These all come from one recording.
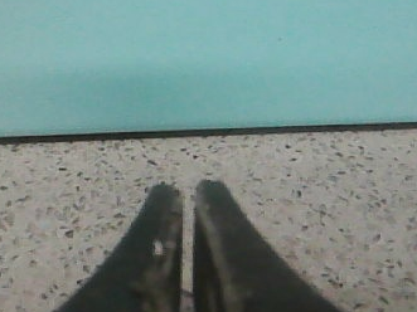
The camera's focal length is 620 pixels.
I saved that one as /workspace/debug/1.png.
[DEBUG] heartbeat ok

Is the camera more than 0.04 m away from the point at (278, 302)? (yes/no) yes
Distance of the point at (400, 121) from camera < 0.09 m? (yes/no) no
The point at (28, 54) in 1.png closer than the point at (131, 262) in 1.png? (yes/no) no
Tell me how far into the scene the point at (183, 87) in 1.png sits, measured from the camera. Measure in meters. 0.187 m
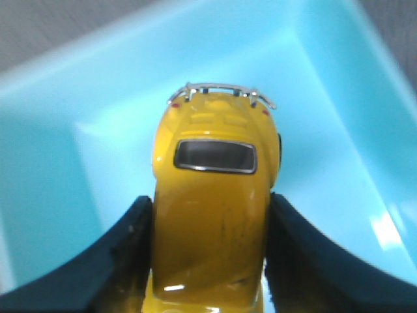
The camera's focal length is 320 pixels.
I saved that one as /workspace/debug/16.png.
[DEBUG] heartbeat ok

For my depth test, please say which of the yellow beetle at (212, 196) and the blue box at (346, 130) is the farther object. the blue box
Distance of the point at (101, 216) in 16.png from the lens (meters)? 0.275 m
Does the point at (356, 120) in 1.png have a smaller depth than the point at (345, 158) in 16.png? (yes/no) yes
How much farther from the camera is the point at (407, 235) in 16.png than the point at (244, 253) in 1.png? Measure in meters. 0.144 m
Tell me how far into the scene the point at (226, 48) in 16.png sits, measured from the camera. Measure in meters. 0.267 m
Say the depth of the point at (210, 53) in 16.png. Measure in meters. 0.267 m
